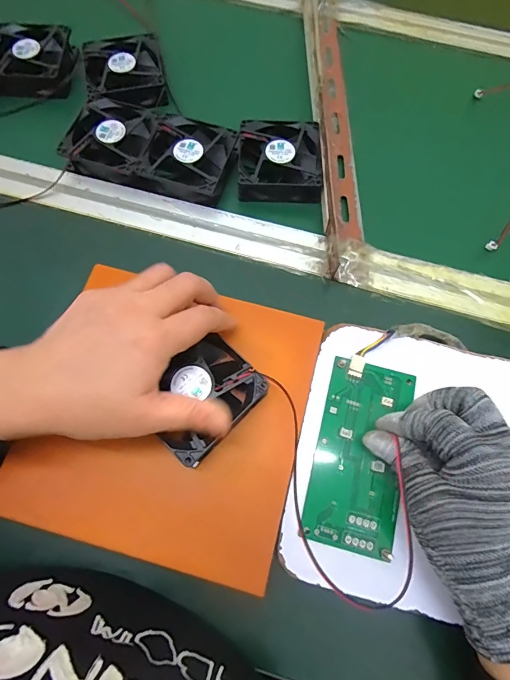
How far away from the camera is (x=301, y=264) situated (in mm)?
353

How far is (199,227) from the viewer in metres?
0.37

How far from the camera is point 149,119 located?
14.98 inches

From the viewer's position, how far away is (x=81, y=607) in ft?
0.74

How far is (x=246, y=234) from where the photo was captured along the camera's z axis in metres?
0.36

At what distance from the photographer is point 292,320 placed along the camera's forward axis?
12.27 inches

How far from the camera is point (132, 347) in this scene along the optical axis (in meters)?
0.22

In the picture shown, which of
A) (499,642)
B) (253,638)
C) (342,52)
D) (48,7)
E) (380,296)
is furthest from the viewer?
(48,7)

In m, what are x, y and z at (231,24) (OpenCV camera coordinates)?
(-0.030, -0.409, 0.494)

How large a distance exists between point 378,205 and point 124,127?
0.33 metres

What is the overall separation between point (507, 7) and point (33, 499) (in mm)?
782

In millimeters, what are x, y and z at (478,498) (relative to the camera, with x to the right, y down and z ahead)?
(123, 87, 209)

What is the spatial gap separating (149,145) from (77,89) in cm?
12.4

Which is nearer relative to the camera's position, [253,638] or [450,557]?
[450,557]

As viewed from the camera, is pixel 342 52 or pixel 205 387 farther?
pixel 342 52

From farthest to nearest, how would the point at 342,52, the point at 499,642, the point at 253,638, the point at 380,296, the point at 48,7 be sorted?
the point at 48,7 → the point at 342,52 → the point at 380,296 → the point at 253,638 → the point at 499,642

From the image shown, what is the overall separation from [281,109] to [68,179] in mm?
327

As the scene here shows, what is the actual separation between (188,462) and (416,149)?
45.9cm

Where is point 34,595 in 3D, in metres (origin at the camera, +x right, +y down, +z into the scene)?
(-0.130, 0.151, 0.224)

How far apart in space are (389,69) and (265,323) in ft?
1.22

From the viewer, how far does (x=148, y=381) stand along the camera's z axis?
22.4 centimetres

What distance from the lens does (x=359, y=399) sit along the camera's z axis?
0.29m

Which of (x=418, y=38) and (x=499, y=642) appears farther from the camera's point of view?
(x=418, y=38)
